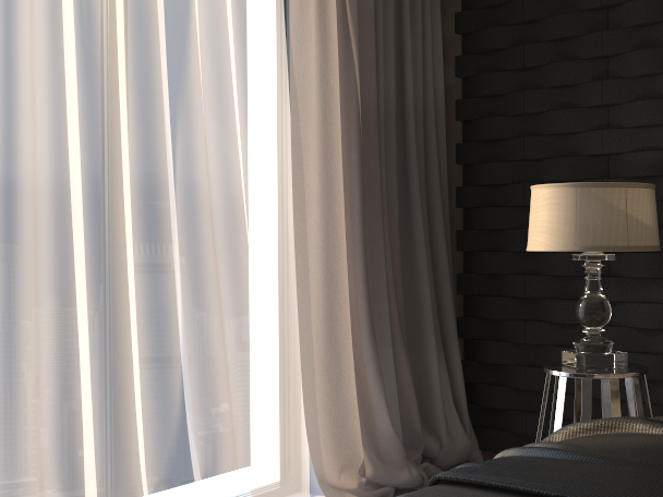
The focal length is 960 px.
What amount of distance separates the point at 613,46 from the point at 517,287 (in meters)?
1.10

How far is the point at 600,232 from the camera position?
3.03 m

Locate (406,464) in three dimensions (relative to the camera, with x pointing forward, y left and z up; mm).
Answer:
(3917, -305, -884)

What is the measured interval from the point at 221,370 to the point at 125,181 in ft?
2.51

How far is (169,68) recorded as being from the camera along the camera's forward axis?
3343 mm

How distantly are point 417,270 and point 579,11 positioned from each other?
4.24 feet

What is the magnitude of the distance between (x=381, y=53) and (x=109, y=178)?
148 centimetres

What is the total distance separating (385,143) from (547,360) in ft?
3.82

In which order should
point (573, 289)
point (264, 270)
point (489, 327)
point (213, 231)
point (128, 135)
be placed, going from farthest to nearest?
point (489, 327)
point (573, 289)
point (264, 270)
point (213, 231)
point (128, 135)

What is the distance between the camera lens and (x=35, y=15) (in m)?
2.92

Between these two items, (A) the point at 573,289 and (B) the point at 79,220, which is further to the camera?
(A) the point at 573,289

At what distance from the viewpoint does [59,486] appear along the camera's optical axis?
3.00 metres

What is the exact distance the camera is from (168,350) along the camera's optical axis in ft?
10.7

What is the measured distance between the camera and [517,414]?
4113 millimetres

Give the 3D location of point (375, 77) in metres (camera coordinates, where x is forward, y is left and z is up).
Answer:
(4.02, -0.19, 0.71)

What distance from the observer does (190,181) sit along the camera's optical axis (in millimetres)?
3370

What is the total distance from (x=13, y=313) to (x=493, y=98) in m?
2.27

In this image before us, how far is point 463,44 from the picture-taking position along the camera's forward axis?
172 inches

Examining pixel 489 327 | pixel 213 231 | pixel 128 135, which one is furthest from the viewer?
pixel 489 327

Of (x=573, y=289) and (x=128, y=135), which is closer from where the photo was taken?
(x=128, y=135)

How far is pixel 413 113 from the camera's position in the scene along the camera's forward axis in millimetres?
4197

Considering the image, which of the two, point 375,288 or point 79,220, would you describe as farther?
point 375,288

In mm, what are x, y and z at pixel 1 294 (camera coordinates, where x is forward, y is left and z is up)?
(2881, 919, -131)
